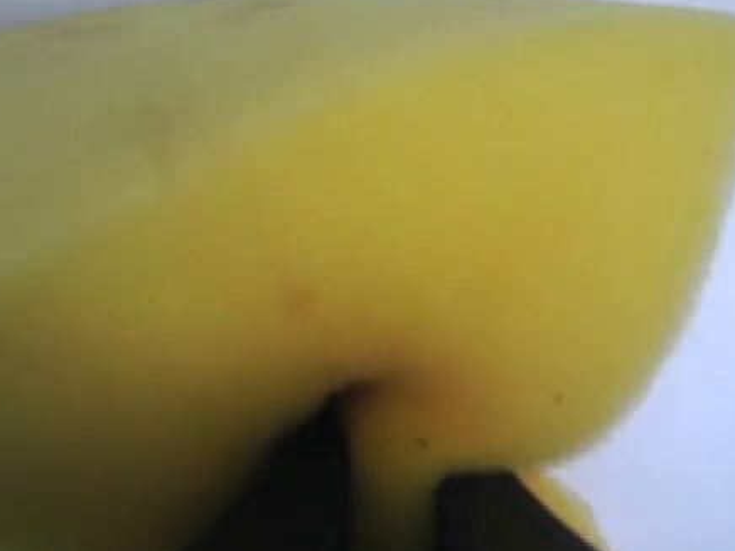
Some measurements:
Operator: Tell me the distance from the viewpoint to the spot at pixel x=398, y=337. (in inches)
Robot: 4.7 inches.
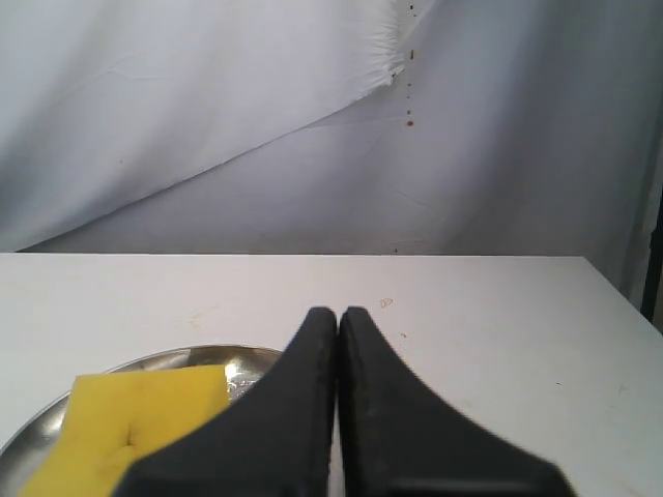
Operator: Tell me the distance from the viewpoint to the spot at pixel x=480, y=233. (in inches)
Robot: 38.5 inches.
